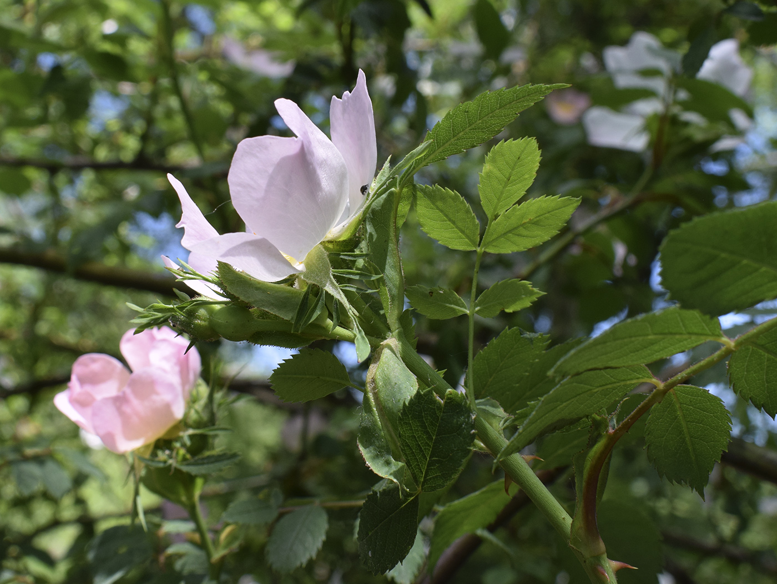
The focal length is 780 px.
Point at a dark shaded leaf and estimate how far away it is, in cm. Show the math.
Location: (386, 528)
Opposite edges: (375, 574), (396, 484)
Apparent span = sqrt((396 - 375)^2 + (574 - 484)^2) = 92 px
Physical span: about 1.7 cm
Depth = focal length * physical span / apparent span = 780 * 1.7 / 92 = 14.4 cm
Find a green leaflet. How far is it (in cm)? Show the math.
Location: (642, 341)
Opposite edges: (555, 366), (717, 320)
Apparent span = sqrt((717 - 555)^2 + (366 - 320)^2) = 168 px
Physical span: about 2.8 cm
Depth = focal length * physical span / apparent span = 780 * 2.8 / 168 = 13.0 cm
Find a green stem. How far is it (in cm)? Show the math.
Location: (472, 330)
Opposite edges: (472, 411), (479, 247)
Apparent span = sqrt((479 - 472)^2 + (411 - 247)^2) = 164 px
Physical span: about 3.2 cm
Depth = focal length * physical span / apparent span = 780 * 3.2 / 164 = 15.2 cm
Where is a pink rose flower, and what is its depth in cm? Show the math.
Location: (287, 192)
Opposite edges: (188, 283), (371, 114)
Apparent span = sqrt((371 - 188)^2 + (283 - 114)^2) = 249 px
Physical span: about 4.4 cm
Depth = focal length * physical span / apparent span = 780 * 4.4 / 249 = 13.8 cm
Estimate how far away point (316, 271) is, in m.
0.14
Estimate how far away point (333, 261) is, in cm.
14.8
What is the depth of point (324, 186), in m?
0.14
